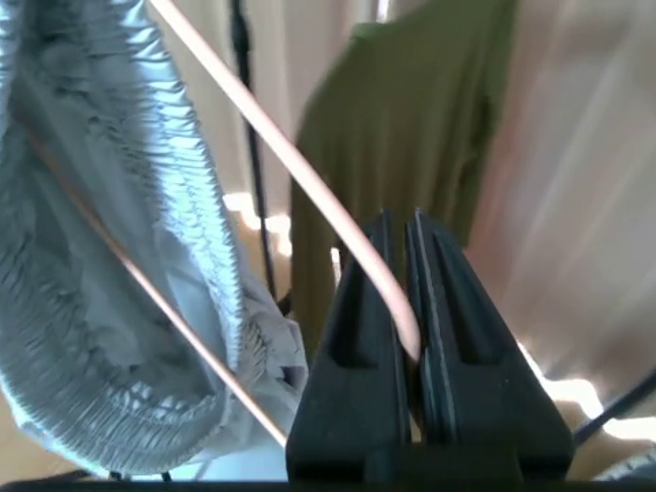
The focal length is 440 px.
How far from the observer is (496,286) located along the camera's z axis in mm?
1051

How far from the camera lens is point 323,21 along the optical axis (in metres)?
0.797

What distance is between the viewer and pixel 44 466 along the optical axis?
3.481ft

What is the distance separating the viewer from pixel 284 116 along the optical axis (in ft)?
3.492

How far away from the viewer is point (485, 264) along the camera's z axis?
102.7cm
